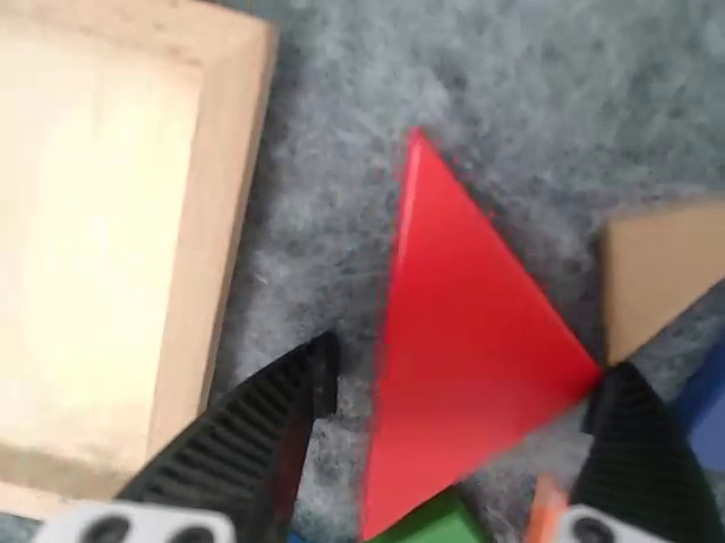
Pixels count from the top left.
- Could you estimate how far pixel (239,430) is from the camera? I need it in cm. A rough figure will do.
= 9
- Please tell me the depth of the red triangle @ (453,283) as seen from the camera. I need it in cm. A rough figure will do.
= 10
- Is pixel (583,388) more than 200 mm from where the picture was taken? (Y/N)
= N
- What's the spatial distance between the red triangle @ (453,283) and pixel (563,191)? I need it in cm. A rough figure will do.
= 3
